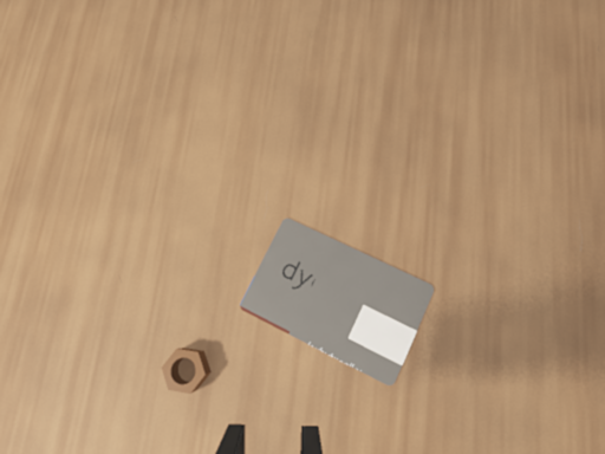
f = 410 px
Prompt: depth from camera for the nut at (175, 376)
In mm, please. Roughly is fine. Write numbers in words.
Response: Two hundred five millimetres

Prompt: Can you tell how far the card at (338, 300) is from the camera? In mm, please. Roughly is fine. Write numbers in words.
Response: Two hundred twelve millimetres

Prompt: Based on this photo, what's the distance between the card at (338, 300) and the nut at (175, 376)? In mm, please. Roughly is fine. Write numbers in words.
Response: Eighty-nine millimetres

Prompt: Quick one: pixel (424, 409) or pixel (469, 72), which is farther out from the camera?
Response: Pixel (469, 72)

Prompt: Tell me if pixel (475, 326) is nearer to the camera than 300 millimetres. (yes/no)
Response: Yes

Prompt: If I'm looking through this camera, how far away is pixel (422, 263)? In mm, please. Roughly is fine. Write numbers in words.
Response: Two hundred thirteen millimetres

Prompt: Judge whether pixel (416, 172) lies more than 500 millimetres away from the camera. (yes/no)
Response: No

